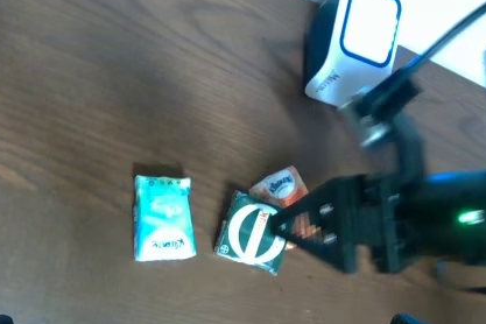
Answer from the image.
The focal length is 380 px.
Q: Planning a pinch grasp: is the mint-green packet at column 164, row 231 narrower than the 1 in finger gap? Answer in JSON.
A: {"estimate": false}
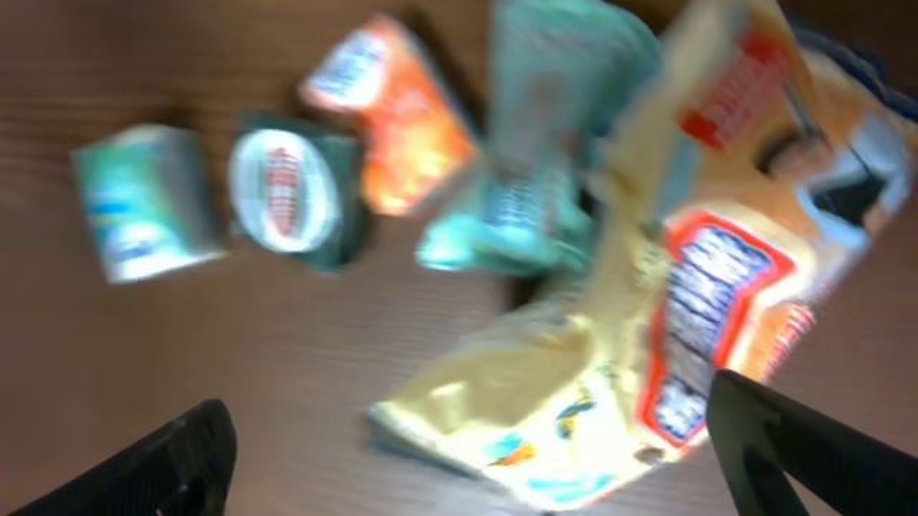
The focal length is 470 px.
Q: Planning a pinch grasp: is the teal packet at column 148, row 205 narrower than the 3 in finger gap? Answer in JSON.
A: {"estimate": true}
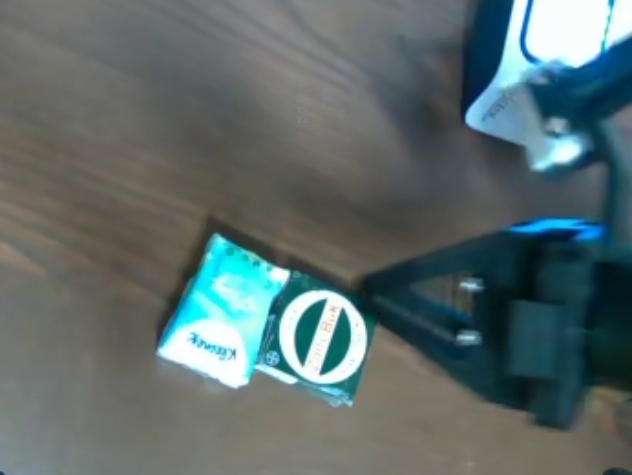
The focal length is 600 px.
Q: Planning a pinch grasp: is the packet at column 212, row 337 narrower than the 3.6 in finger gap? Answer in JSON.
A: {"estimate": true}
